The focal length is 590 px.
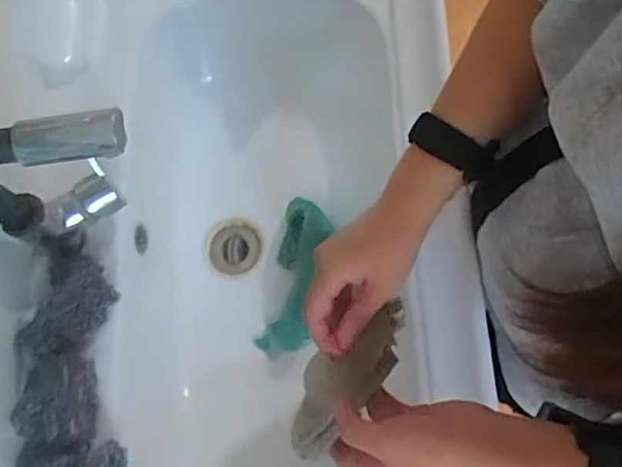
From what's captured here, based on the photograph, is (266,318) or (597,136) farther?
(266,318)

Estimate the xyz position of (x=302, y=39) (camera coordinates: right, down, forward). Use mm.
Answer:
(-10, -225, 676)

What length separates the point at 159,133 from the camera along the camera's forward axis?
0.70 m

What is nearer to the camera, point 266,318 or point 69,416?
point 69,416

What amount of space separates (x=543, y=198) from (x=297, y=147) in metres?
0.38

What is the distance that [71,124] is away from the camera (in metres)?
0.37

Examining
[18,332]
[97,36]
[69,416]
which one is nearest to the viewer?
[69,416]

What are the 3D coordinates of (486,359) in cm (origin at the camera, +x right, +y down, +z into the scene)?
(15.7, 11.1, 53.8)

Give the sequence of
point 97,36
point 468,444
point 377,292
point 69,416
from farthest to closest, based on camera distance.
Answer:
1. point 97,36
2. point 69,416
3. point 377,292
4. point 468,444

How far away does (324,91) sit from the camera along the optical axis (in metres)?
0.70

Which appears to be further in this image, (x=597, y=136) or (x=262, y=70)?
(x=262, y=70)

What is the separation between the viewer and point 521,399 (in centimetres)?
51.9

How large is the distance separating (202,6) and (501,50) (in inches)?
15.34

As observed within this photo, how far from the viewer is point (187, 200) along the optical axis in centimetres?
72.0

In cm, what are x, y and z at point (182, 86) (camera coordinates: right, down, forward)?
(-15.0, -17.2, 68.6)

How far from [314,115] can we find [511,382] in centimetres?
37.2

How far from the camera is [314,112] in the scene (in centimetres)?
71.3

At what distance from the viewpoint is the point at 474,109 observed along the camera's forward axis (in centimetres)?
41.1

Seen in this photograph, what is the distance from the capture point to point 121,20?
2.111 ft

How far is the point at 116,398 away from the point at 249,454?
5.84 inches

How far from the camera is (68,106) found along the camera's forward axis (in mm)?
650

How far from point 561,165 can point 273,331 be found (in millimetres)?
391

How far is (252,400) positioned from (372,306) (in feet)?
0.95
